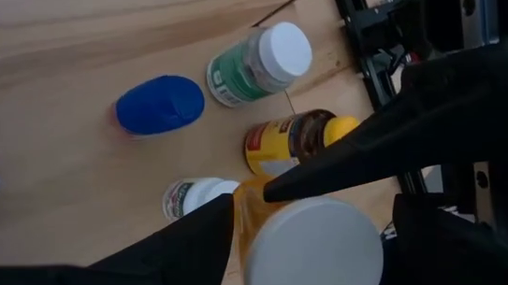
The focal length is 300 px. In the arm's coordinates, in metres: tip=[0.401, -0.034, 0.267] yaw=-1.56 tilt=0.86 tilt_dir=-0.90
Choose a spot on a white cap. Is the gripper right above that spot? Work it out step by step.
White cap: pixel (285, 49)
Spot straight below the gripper: (317, 208)
Gap right in the picture ≈ 0.082 m, ignoring height (the point only appears left of the landing spot because of the viewpoint)
Gap up in the picture ≈ 0.131 m
Picture right, in the arm's axes = (cos(yaw), sin(yaw)) = (cos(-1.56), sin(-1.56)) = (0.011, -1.000)
Picture up, in the arm's axes = (-sin(yaw), cos(yaw)) = (1.000, 0.011)
Move = gap right × picture right + gap up × picture up = 0.082 × (0.011, -1.000) + 0.131 × (1.000, 0.011) = (0.132, -0.081) m
Goal = tip + move = (0.401, -0.034) + (0.132, -0.081) = (0.533, -0.115) m
Distance to move = √(0.132² + (-0.081)²) = 0.155 m
Lined up (within 0.02 m)? 0.155 ≥ 0.02, so no
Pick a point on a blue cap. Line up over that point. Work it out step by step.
Blue cap: pixel (159, 106)
Spot straight below the gripper: (317, 208)
Gap right in the picture ≈ -0.011 m
Gap up in the picture ≈ 0.068 m
Picture right, in the arm's axes = (cos(yaw), sin(yaw)) = (cos(-1.56), sin(-1.56)) = (0.011, -1.000)
Picture up, in the arm's axes = (-sin(yaw), cos(yaw)) = (1.000, 0.011)
Move = gap right × picture right + gap up × picture up = -0.011 × (0.011, -1.000) + 0.068 × (1.000, 0.011) = (0.068, 0.012) m
Goal = tip + move = (0.401, -0.034) + (0.068, 0.012) = (0.469, -0.022) m
Distance to move = √(0.068² + 0.012²) = 0.069 m
Lined up to begin with (within 0.02 m)? 0.069 ≥ 0.02, so no
